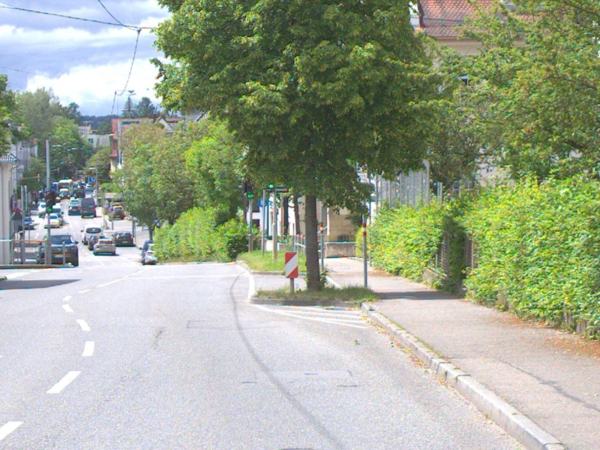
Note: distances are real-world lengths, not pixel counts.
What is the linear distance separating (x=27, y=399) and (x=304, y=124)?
871 inches

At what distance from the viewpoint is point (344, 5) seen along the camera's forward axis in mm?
40985

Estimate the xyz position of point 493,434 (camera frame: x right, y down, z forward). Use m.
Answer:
(1.44, 1.55, 15.74)

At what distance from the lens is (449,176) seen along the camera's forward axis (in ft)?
161

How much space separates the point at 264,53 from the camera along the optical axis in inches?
1620

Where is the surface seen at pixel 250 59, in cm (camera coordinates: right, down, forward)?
(-97, -320, 4106)

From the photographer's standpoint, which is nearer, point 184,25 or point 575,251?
point 575,251

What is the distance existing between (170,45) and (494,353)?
18661 millimetres

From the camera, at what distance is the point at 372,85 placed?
39.9 m

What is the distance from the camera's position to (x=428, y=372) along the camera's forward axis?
72.7 ft

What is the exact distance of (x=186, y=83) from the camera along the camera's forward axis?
1653 inches

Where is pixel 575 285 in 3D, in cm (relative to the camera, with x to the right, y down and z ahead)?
(339, 74, 2608)

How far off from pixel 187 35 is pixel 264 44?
1498 millimetres

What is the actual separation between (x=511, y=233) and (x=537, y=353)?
37.1 feet

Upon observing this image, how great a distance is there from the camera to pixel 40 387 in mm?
20373

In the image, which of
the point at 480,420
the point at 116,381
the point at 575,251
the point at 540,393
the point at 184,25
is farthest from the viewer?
the point at 184,25

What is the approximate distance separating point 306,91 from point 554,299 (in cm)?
1359

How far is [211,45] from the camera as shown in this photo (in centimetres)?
4073

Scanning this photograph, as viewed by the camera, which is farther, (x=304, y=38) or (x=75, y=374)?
(x=304, y=38)

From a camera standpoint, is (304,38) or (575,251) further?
(304,38)

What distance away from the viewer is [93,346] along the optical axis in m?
27.1

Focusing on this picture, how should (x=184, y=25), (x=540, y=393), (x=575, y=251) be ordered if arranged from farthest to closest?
1. (x=184, y=25)
2. (x=575, y=251)
3. (x=540, y=393)

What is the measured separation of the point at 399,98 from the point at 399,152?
82.6 inches
